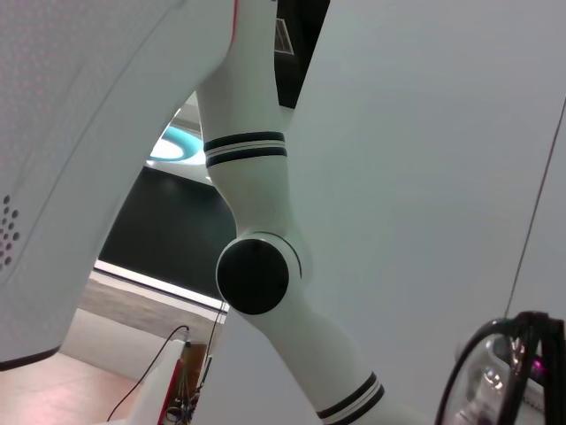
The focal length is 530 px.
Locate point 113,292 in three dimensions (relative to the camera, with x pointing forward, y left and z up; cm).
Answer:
(261.7, 85.4, -38.0)

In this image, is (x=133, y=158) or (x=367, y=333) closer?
(x=133, y=158)

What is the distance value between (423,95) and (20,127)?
643mm

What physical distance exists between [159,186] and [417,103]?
2.376 m

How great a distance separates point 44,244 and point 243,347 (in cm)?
53.5

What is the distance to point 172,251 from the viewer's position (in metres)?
2.842

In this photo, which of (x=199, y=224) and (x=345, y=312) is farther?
(x=199, y=224)

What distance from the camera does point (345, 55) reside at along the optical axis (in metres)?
0.787

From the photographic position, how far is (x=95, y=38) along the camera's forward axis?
219 mm

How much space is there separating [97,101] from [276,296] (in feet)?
0.682

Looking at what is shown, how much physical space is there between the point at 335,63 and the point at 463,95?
18.7 cm

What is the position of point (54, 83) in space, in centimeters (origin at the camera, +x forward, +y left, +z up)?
(20.4, 8.9, 4.9)

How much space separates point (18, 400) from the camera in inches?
63.73

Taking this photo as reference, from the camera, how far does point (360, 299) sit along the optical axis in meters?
0.715

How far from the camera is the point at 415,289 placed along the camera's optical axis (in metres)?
0.707

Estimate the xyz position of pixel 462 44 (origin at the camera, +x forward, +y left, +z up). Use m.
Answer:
(0.762, -0.245, 0.239)

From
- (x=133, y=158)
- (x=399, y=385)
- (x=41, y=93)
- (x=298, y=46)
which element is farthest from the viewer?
(x=298, y=46)

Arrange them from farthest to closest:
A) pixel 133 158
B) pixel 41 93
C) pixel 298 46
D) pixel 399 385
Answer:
pixel 298 46, pixel 399 385, pixel 133 158, pixel 41 93

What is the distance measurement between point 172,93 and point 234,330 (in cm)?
50.0

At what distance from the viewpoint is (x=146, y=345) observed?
92.63 inches

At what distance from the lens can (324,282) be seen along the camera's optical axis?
0.727 meters

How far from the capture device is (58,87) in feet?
0.680

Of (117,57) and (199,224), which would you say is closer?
(117,57)
